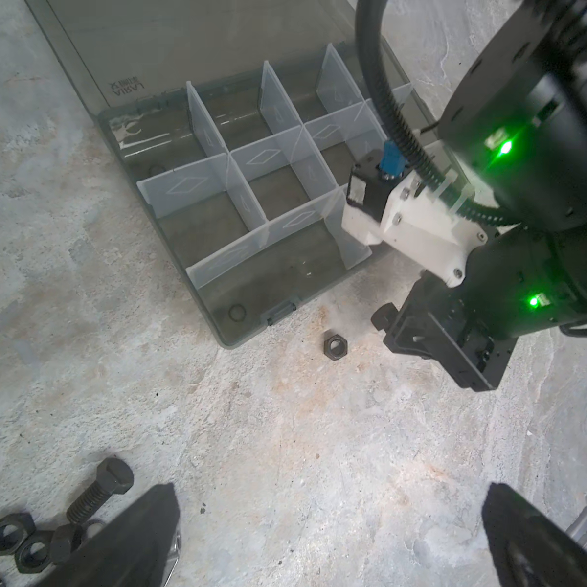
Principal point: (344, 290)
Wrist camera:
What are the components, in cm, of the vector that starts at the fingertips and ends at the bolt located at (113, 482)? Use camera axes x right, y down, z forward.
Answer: (-15.4, 6.2, 13.9)
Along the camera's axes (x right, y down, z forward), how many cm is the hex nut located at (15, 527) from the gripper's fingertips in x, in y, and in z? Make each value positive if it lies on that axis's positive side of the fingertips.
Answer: (-21.6, 8.7, 13.0)
